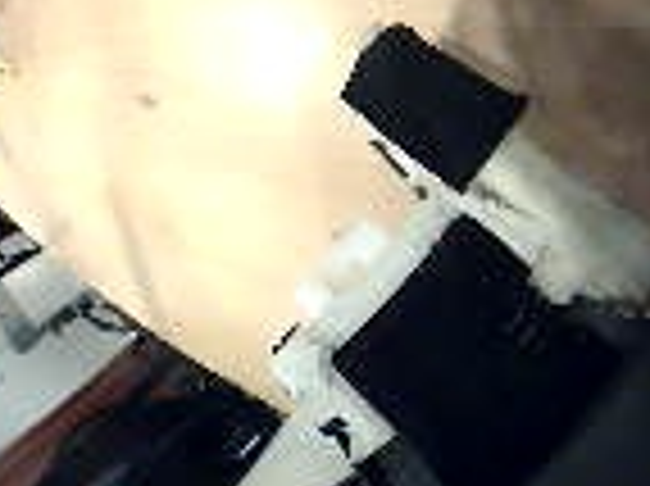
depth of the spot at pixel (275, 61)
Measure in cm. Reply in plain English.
The spot at pixel (275, 61) is at a depth of 8.8 cm.
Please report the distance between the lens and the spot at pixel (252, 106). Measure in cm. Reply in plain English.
The z-distance from the camera to the spot at pixel (252, 106) is 10.2 cm.
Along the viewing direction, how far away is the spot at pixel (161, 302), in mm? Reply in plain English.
Looking through the camera, the spot at pixel (161, 302) is about 240 mm away.
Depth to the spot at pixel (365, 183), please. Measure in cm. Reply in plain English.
The distance from the camera to the spot at pixel (365, 183) is 10.6 cm.
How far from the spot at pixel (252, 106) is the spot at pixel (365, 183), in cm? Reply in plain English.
The actual distance between the spot at pixel (365, 183) and the spot at pixel (252, 106) is close to 4.3 cm.
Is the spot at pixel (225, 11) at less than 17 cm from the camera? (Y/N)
Y.
